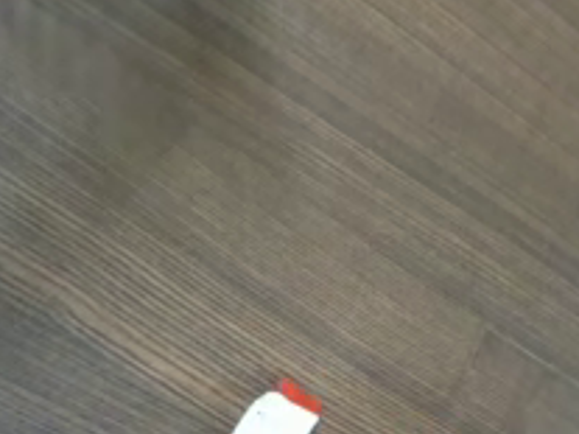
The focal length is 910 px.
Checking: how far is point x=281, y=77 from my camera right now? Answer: 41.3 cm
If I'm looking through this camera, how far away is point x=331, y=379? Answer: 38.6 cm
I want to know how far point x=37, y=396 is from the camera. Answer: 34.5 cm
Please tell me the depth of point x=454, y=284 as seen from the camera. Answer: 42.0 cm
